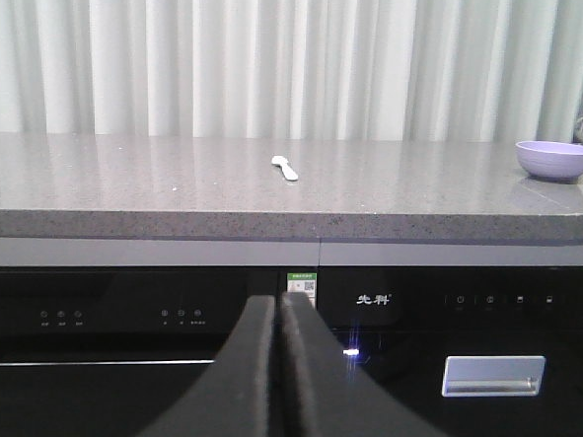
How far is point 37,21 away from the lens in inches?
46.99

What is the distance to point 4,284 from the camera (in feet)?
2.273

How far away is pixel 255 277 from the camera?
2.346 ft

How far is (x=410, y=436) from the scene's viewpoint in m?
0.066

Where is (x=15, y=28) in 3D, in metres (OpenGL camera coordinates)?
(-0.692, 0.478, -1.203)

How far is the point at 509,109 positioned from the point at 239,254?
0.996 meters

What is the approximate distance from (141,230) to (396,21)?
89.3 cm

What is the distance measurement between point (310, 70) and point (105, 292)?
0.804m

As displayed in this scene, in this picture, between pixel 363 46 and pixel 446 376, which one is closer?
pixel 446 376

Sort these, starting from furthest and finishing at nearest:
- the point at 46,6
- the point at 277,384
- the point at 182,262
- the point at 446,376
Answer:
the point at 46,6, the point at 446,376, the point at 182,262, the point at 277,384

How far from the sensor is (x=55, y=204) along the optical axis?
68.5 cm

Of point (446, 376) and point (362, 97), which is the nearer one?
point (446, 376)

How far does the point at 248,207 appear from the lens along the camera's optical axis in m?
0.697

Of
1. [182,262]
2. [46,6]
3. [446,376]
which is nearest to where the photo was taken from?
[182,262]

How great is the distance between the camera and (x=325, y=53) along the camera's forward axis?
126.6cm

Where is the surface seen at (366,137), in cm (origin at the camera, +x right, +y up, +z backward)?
(20.6, 22.2, -135.4)

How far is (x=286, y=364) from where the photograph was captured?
0.091 metres

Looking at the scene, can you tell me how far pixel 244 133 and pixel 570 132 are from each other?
2.891 ft

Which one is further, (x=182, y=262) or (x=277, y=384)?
(x=182, y=262)

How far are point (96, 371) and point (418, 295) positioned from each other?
49.4 centimetres

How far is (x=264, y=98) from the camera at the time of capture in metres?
1.283

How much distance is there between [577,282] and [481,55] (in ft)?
2.399

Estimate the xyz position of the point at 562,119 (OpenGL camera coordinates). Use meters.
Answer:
(0.735, 0.269, -1.363)
